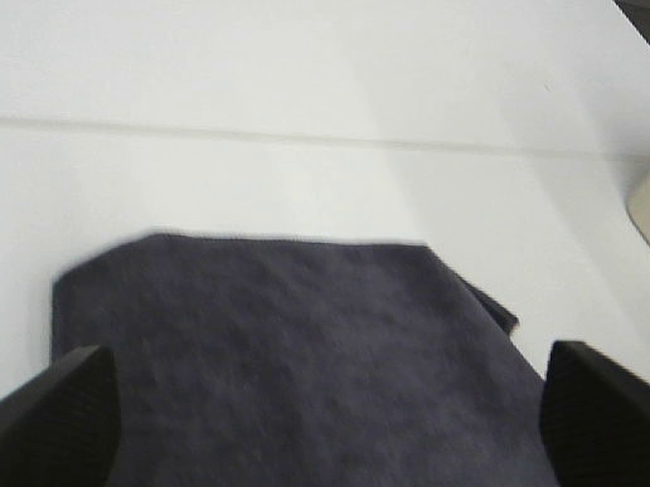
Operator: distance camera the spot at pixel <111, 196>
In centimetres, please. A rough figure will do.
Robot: Close to 40 cm.
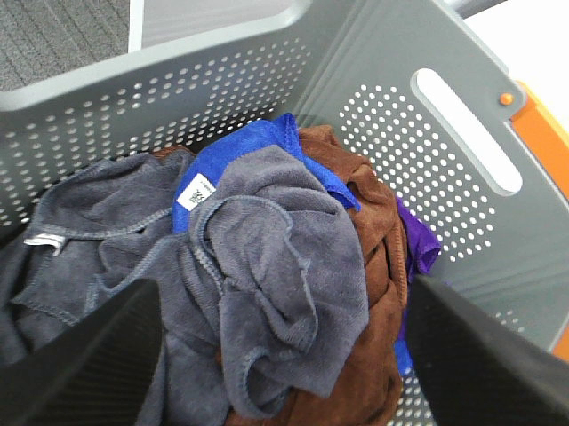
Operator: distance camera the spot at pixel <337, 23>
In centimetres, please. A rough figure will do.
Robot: Close to 33 cm.
